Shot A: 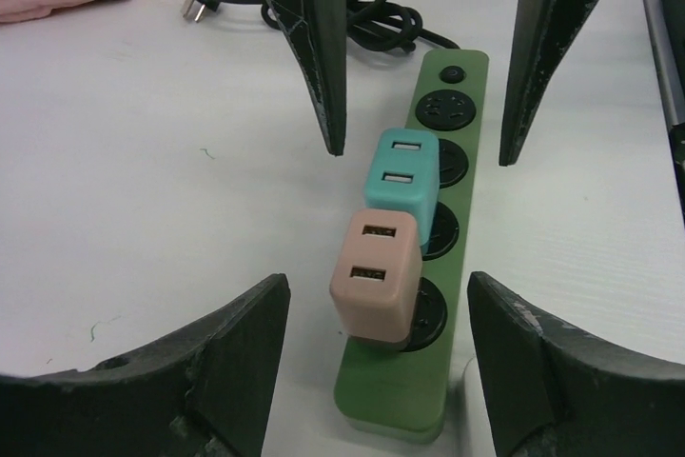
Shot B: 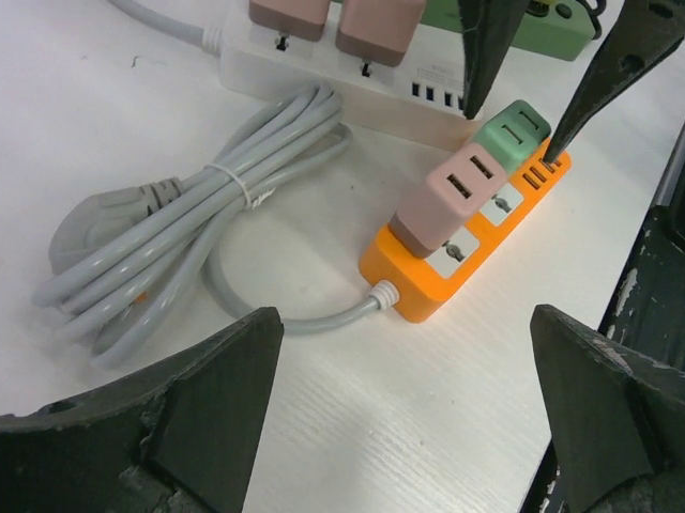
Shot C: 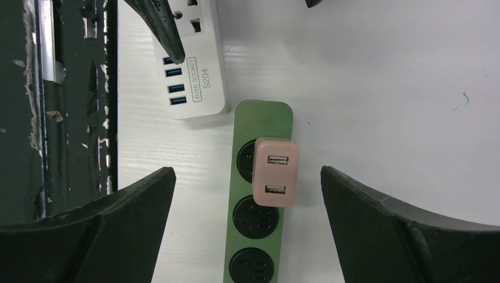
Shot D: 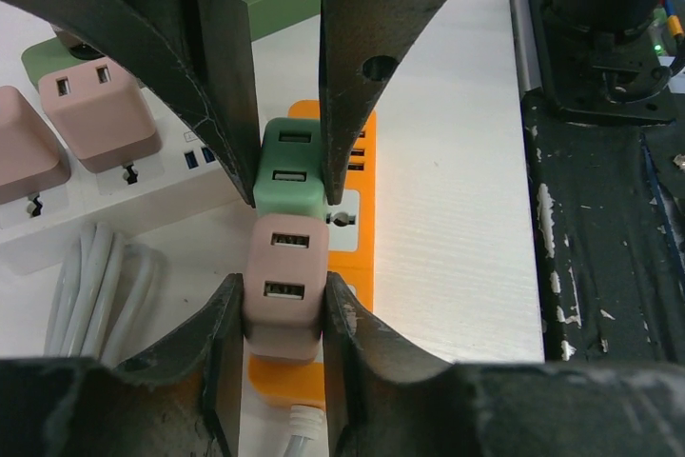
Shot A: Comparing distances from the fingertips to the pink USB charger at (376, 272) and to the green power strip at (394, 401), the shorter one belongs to the pink USB charger.
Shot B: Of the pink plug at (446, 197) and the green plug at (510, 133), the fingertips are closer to the pink plug.
